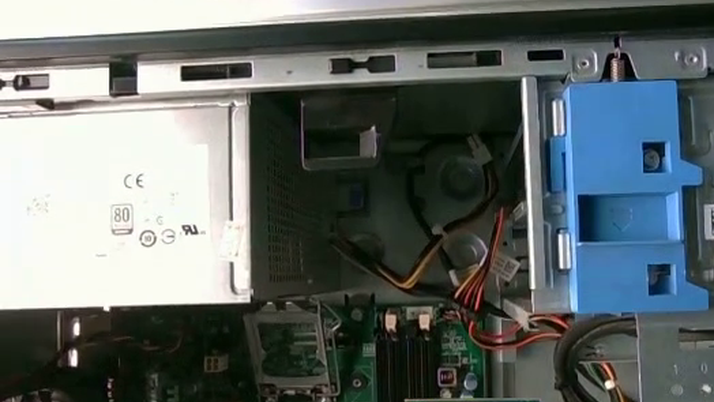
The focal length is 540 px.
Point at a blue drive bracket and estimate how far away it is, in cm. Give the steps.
Pixel: (624, 171)
Edge pixels: (622, 82), (633, 311)
Span in the image = sqrt((633 - 622)**2 + (311 - 82)**2) = 229 px
Actual span ~ 8.0 cm
Depth = focal length * actual span / span in the image = 540 * 8.0 / 229 = 18.9 cm
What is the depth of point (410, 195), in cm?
35.5
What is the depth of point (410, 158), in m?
0.35
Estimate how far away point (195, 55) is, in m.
0.20
